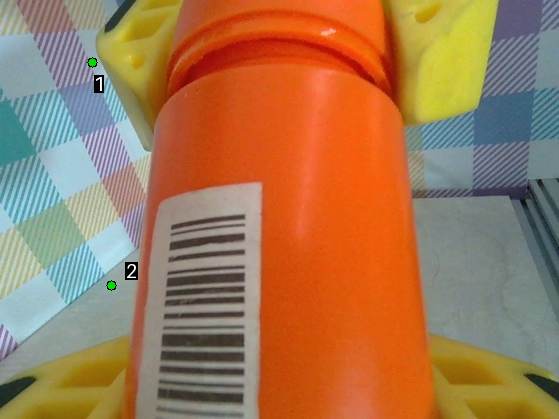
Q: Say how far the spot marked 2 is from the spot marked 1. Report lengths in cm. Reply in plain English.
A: Around 43.4 cm.
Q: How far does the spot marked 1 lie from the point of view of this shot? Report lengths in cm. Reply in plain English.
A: Roughly 66.4 cm from the viewpoint.
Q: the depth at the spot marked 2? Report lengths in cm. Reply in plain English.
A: Somewhere near 62.8 cm.
